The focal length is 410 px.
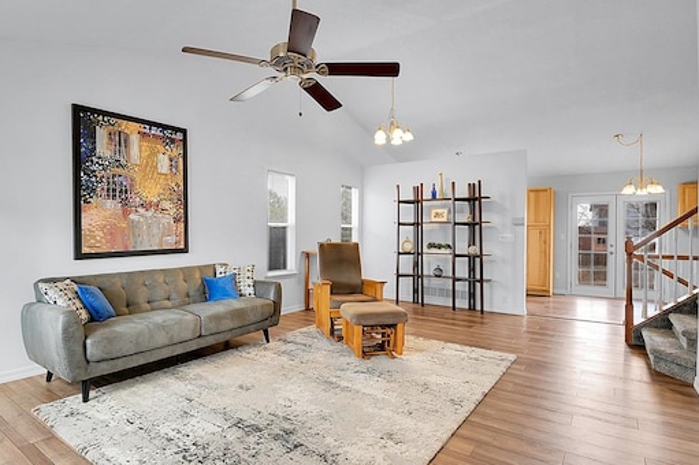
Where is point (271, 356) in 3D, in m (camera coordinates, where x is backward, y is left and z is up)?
(-3.87, 0.75, -1.18)

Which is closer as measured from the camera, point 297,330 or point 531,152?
point 297,330

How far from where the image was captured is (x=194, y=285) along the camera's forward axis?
4.27 m

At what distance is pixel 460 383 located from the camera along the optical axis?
3265 mm

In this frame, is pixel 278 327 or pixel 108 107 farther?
pixel 278 327

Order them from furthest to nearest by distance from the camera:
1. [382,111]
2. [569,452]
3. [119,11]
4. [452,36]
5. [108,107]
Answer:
1. [382,111]
2. [452,36]
3. [108,107]
4. [119,11]
5. [569,452]

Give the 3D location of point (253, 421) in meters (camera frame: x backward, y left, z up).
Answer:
(-2.53, 0.60, -1.18)

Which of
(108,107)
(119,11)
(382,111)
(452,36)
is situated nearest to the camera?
(119,11)

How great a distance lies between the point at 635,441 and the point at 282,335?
10.7 feet

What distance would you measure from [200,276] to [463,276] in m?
4.26

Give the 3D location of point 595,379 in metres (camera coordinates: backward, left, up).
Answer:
(-3.46, -1.98, -1.19)

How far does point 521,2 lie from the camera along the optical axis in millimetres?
3981

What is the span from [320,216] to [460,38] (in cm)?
323

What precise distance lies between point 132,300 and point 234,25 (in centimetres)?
263

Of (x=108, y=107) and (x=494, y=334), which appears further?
(x=494, y=334)

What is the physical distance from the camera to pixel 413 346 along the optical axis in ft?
14.2

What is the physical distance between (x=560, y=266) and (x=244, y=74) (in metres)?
7.25

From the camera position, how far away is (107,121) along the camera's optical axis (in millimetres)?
3765

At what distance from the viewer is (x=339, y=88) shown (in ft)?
20.3

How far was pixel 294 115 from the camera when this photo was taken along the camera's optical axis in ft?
19.9

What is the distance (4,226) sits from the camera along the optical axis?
3150 mm

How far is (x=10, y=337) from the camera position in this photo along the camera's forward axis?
3.19 meters

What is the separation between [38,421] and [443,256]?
18.9 feet
